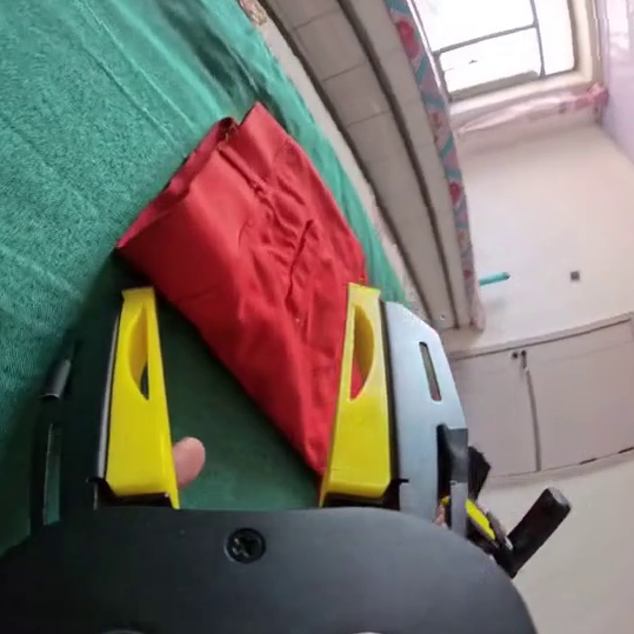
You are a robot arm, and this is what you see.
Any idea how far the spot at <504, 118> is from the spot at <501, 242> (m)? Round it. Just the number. 1.72
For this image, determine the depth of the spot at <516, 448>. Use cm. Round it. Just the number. 293
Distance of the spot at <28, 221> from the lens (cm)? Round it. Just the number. 13
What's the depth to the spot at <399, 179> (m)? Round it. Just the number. 1.87
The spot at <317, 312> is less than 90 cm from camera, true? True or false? true
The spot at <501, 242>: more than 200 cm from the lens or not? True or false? true
